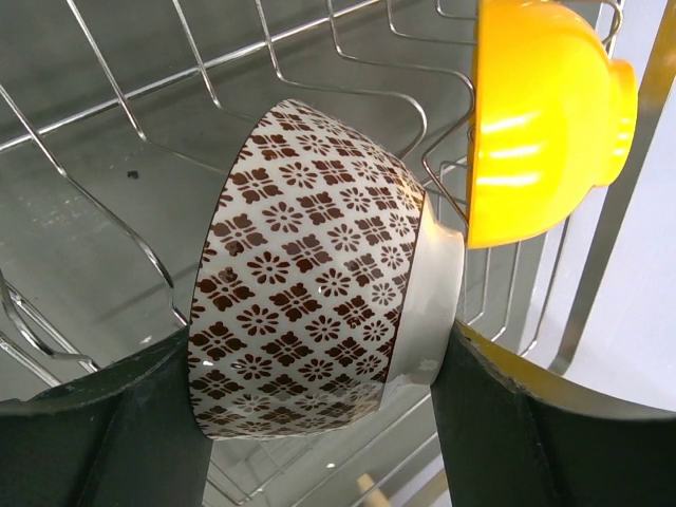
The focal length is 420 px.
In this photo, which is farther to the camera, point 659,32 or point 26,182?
point 659,32

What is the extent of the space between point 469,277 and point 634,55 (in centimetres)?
22.5

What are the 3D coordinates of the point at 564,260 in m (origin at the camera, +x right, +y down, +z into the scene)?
(0.263, 0.004, 0.476)

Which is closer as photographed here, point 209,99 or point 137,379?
point 137,379

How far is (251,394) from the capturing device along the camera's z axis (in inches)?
2.91

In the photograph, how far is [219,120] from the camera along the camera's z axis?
191 mm

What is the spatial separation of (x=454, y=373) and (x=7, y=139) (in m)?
0.173

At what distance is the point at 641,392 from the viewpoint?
0.481 m

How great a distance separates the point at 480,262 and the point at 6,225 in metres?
0.366

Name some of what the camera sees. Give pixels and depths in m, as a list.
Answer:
- brown-patterned bowl [306, 306]: 0.091 m
- orange bowl [539, 127]: 0.149 m

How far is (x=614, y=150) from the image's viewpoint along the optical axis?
0.167m

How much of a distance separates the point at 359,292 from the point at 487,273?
1.159 feet

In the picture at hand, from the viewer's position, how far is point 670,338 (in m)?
0.418

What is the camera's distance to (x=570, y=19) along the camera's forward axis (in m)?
0.152

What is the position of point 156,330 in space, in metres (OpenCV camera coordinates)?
(-0.100, 0.040, 0.228)

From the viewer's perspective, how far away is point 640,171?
0.749ft

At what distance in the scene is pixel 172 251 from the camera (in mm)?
210

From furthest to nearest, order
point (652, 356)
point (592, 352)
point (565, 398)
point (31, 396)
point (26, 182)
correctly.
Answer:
point (592, 352), point (652, 356), point (31, 396), point (26, 182), point (565, 398)
